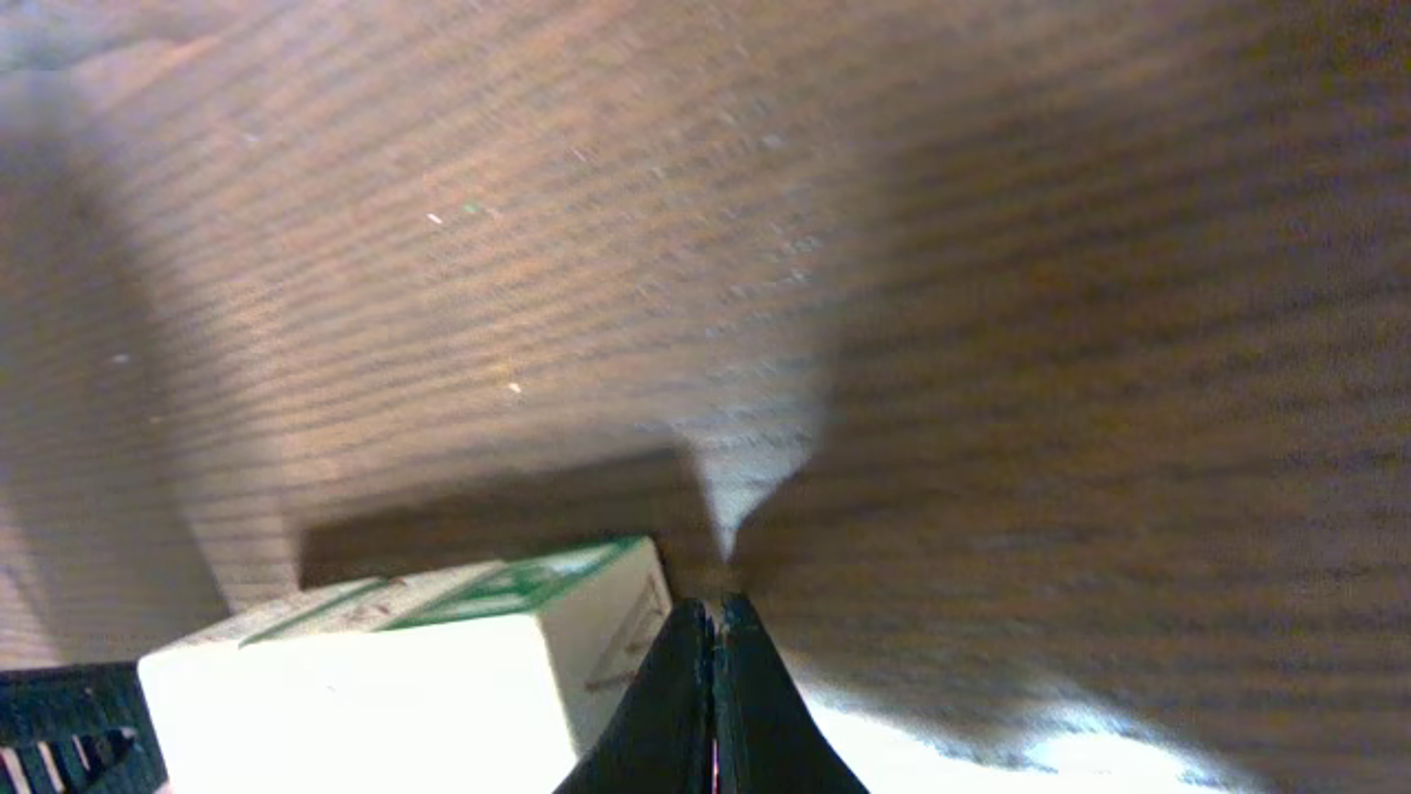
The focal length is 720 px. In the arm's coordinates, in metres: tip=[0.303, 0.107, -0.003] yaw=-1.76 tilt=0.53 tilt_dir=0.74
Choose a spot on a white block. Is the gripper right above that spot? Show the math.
White block: pixel (433, 680)
Spot straight below the gripper: (725, 629)
Offset right in the picture ≈ -0.028 m
Offset up in the picture ≈ -0.001 m
Picture right, in the arm's axes = (cos(yaw), sin(yaw)) = (cos(-1.76), sin(-1.76)) = (-0.188, -0.982)
Picture up, in the arm's axes = (-sin(yaw), cos(yaw)) = (0.982, -0.188)
Move = offset right · picture right + offset up · picture up = -0.028 · (-0.188, -0.982) + (-0.001) · (0.982, -0.188) = (0.004, 0.028) m
Target = tip + move = (0.303, 0.107) + (0.004, 0.028) = (0.307, 0.135) m
Length of the move = √(0.004² + 0.028²) = 0.028 m
Lined up (within 0.02 m)? 0.028 ≥ 0.02, so no
